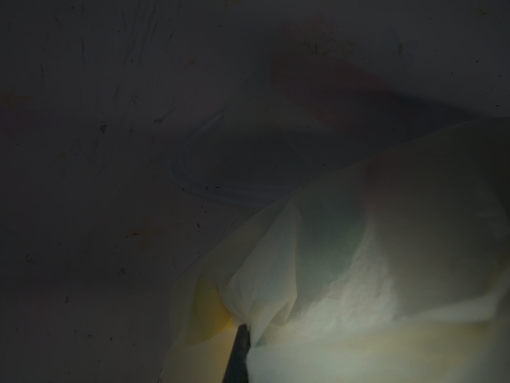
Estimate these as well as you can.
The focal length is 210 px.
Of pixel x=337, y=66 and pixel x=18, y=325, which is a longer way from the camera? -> pixel x=337, y=66
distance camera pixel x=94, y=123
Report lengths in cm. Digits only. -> 16.7
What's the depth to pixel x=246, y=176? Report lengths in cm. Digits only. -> 18.5
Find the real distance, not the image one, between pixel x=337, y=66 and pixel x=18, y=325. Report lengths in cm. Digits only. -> 32.7
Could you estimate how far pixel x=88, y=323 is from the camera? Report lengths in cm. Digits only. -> 13.9
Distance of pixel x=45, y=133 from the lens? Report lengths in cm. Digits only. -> 15.7
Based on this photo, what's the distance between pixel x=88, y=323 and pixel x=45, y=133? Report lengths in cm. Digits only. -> 13.2
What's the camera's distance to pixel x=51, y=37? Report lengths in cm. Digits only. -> 17.3
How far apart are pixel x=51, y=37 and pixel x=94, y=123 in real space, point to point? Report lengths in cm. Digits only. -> 7.4
